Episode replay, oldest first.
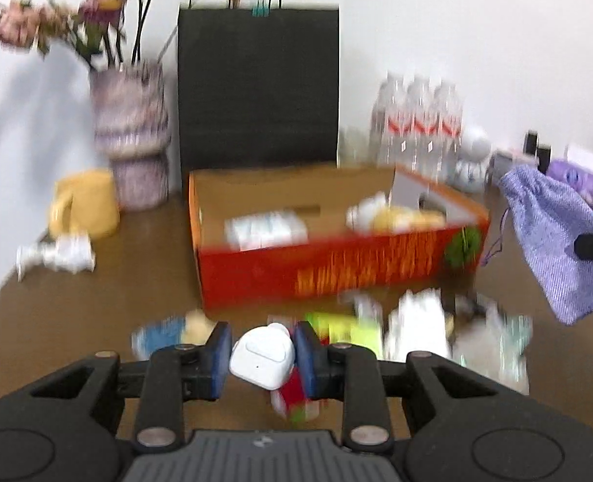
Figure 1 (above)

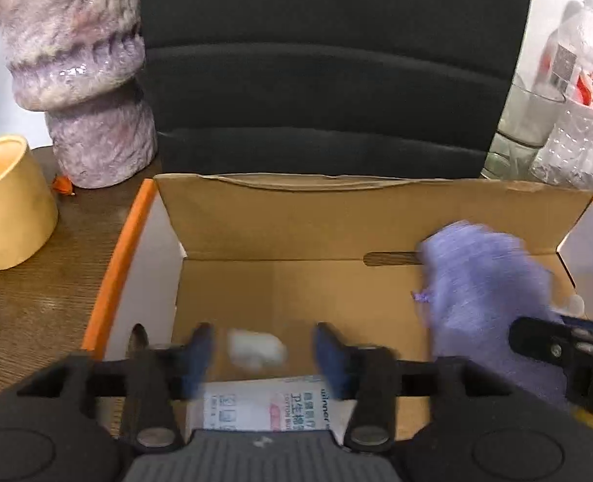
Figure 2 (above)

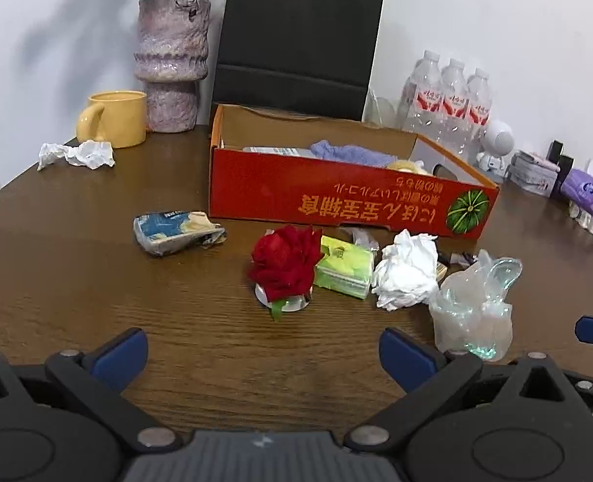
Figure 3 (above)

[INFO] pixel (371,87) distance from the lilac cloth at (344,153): 27.2 centimetres.
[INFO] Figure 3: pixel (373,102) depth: 66.7 centimetres.
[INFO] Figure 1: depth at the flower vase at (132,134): 50.2 centimetres.
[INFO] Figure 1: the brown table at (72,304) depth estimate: 32.6 centimetres.
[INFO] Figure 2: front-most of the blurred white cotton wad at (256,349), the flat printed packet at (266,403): The flat printed packet.
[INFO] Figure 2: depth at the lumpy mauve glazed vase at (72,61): 20.3 centimetres.
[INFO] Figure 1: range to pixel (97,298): 34.3 centimetres.
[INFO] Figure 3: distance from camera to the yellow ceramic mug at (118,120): 46.6 centimetres.
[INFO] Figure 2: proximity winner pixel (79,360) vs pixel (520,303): Pixel (79,360).
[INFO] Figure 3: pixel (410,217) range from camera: 38.0 centimetres.
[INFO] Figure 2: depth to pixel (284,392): 14.1 centimetres.
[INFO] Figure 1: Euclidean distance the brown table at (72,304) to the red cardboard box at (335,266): 27.4 centimetres.
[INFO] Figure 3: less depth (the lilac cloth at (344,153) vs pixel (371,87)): The lilac cloth at (344,153).
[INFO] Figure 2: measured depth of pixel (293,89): 23.1 centimetres.
